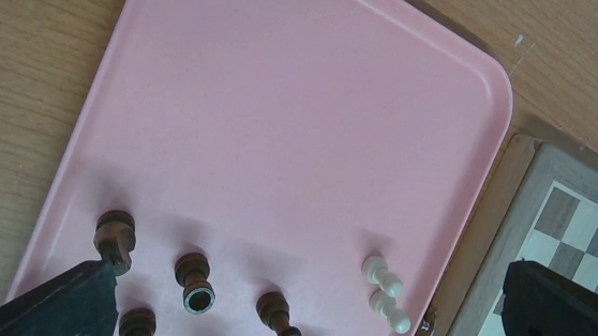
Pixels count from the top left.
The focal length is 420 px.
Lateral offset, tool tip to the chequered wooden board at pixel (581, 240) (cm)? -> For the chequered wooden board at pixel (581, 240): 18.9 cm right.
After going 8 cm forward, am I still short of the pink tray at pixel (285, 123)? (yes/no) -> Yes
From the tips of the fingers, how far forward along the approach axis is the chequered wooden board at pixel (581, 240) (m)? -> I'd say 0.161 m.
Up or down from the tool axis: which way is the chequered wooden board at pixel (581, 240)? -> To aim directly at the chequered wooden board at pixel (581, 240), the end effector must shift, in its own frame, down.
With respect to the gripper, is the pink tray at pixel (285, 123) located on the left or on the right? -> Left, as far as I can tell.
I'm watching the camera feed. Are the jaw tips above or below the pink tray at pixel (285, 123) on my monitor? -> The jaw tips appear below the pink tray at pixel (285, 123) in the image.
